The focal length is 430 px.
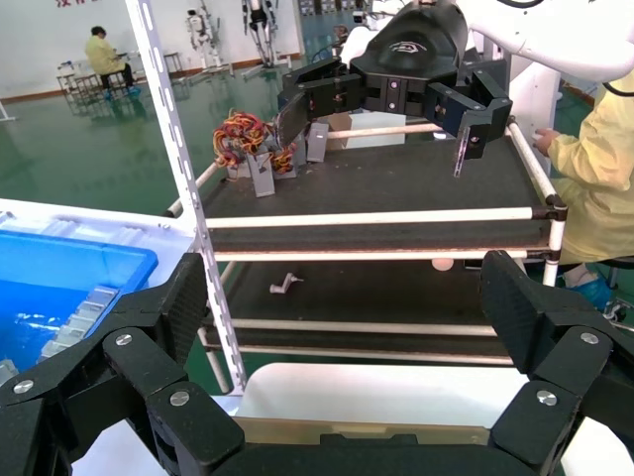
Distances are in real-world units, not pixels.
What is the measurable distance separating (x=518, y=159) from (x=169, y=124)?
1.27m

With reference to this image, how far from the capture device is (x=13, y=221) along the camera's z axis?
0.70 metres

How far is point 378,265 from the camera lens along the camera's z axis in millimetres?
1663

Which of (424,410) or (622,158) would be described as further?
(622,158)

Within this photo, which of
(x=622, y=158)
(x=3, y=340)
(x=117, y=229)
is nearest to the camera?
(x=3, y=340)

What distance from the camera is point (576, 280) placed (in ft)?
5.47

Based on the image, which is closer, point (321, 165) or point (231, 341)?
point (231, 341)

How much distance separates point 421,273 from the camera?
1.60 m

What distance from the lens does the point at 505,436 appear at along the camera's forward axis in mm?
76

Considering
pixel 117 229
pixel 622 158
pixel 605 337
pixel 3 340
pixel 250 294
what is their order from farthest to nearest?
pixel 250 294 → pixel 622 158 → pixel 117 229 → pixel 3 340 → pixel 605 337

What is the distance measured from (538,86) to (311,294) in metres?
1.48

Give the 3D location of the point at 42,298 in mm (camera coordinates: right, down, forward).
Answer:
(-340, 75, 529)

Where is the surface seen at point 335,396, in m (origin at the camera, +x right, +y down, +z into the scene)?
(0.033, 0.281, 0.761)

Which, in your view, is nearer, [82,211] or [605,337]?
[605,337]

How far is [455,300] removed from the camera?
4.760 ft

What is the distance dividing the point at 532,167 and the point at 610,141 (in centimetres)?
29.4

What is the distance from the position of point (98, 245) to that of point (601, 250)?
1240mm

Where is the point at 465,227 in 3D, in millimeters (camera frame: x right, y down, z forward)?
(379, -27, 1104)

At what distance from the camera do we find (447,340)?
4.413 ft

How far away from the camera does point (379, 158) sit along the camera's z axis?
5.225 ft

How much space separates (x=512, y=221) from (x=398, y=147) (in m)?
0.68

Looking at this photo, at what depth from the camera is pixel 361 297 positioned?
1511 mm

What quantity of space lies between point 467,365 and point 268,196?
31.89 inches
